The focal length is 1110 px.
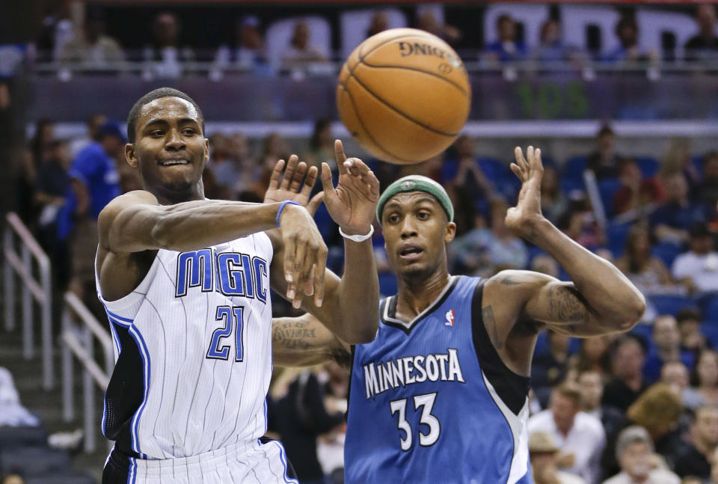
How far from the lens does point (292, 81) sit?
13.2 meters

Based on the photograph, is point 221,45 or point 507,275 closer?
point 507,275

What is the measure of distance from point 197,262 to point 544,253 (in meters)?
7.59

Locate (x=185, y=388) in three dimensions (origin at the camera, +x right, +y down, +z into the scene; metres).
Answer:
(-0.59, 0.50, 3.79)

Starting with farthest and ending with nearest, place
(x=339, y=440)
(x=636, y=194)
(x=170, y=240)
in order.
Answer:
(x=636, y=194), (x=339, y=440), (x=170, y=240)

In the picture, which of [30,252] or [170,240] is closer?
[170,240]

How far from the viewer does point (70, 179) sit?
10.3 metres

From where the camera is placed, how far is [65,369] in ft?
29.3

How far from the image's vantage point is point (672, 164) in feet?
42.0

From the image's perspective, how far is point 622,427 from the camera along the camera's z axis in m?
7.73

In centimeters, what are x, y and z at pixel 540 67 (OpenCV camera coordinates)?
(225, -216, 1377)

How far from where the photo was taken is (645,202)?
12320 mm

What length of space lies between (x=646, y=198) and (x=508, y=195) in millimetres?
1532

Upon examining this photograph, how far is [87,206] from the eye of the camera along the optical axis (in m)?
9.93

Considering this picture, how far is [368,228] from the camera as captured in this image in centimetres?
429

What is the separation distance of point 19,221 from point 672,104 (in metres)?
8.39

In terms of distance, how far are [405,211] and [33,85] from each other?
8.62 metres

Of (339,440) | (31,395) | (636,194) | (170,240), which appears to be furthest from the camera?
(636,194)

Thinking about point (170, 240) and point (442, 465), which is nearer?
point (170, 240)

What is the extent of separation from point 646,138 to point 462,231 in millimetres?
4997

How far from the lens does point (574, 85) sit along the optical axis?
1396 cm

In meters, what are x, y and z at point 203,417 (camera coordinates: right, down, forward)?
(-0.53, 0.60, 3.79)

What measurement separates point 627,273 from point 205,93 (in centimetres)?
532
